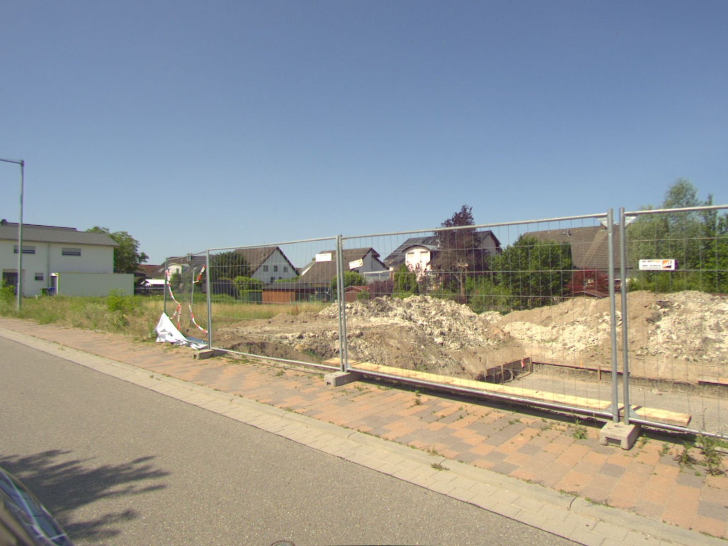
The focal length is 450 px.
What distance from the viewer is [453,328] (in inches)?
856

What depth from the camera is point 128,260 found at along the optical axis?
78.9m

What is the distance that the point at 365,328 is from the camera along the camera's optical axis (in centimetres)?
1615

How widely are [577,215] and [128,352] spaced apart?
892 centimetres

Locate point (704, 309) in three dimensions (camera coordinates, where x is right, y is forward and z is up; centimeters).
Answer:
(1618, 2100, -168)

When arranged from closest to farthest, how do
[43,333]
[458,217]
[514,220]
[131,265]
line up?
[514,220] → [43,333] → [458,217] → [131,265]

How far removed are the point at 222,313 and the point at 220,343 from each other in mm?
24258

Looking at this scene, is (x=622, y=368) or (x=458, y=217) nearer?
(x=622, y=368)

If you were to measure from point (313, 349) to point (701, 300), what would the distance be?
2000cm

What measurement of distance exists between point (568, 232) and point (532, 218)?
2181 inches

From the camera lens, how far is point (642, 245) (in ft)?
94.0

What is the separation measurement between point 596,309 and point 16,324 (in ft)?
87.9

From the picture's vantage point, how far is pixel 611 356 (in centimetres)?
2041

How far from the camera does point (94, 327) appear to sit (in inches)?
556

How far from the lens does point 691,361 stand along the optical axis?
18382mm

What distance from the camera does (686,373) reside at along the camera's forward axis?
18.1m

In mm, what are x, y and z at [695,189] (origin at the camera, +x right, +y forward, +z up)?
(21579, 28777, 5311)

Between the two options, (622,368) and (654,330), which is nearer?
(622,368)

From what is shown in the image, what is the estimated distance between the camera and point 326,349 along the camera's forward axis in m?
13.4

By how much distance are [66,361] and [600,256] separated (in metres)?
50.3

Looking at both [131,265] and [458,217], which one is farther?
[131,265]

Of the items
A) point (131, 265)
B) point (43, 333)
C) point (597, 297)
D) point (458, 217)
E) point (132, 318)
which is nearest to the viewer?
point (43, 333)

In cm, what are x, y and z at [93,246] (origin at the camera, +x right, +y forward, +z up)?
(-2922, 5040, 276)
